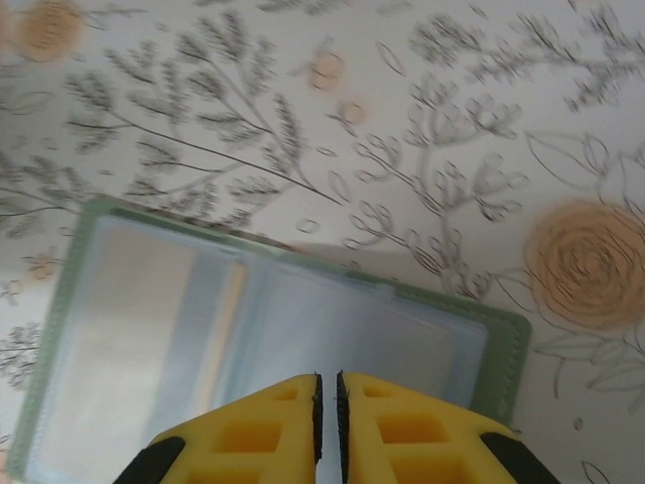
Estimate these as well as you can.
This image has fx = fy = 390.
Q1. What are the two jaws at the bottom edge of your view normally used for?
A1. Gripping and picking things up

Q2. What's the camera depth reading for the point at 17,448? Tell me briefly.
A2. It's 14.5 cm away.

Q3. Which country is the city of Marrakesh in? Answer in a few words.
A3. Morocco

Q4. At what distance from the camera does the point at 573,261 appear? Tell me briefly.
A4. Somewhere near 11.9 cm.

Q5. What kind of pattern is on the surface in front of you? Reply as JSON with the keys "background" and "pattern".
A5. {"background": "whitish", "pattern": "line-drawn flowers and leafy branches"}

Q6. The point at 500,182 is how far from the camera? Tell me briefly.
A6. Around 12.5 cm.

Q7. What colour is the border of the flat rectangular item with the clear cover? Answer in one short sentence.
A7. Its border is green.

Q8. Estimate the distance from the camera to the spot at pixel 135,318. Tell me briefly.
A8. Roughly 14.1 cm from the viewpoint.

